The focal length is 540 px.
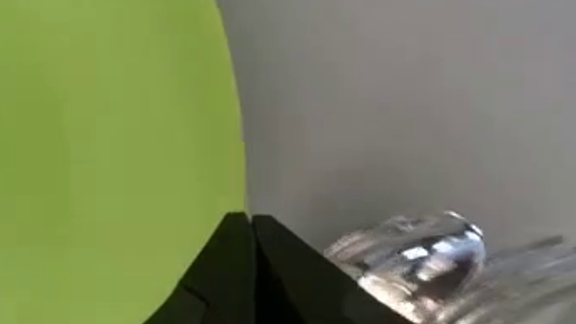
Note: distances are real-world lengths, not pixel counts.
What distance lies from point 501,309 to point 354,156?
2.15 inches

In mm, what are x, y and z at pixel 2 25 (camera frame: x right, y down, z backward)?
(-68, -33, -118)

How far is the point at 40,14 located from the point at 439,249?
11.1cm

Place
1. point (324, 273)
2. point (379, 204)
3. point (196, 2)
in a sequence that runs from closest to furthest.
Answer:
point (324, 273) < point (196, 2) < point (379, 204)

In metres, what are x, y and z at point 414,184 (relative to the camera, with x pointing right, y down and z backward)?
(0.031, 0.006, -0.143)

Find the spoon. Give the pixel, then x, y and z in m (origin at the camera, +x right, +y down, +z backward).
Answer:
(416, 251), at (0.030, 0.021, -0.136)

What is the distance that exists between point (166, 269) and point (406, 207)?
6.3 centimetres

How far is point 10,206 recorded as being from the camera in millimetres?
131

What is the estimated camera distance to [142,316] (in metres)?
0.14

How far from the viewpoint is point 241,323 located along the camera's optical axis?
6.3 cm

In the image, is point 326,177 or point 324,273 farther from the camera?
point 326,177

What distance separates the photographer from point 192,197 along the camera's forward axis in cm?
12.9

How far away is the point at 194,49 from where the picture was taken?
12.1 centimetres

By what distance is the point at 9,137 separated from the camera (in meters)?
0.13

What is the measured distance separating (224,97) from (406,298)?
0.07 meters

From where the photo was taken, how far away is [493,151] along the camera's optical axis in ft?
0.48

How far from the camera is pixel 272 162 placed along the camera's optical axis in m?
0.14

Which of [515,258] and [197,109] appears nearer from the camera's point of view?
[197,109]
